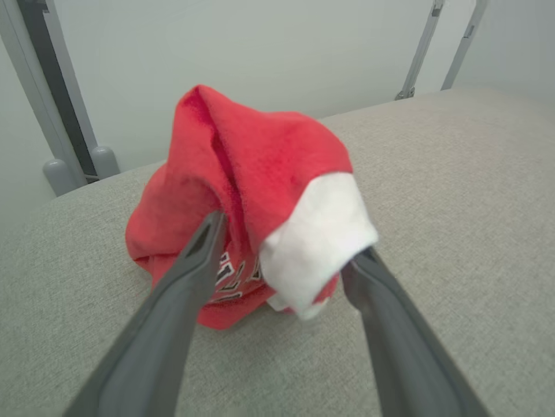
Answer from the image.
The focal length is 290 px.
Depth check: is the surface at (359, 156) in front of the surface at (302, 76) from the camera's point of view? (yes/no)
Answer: yes
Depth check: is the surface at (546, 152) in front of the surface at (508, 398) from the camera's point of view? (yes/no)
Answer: no
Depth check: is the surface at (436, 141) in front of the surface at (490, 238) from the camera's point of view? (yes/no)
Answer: no
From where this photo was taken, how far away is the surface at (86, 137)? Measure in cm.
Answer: 51.7 centimetres
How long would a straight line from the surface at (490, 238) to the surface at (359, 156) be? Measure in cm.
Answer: 15.7 centimetres
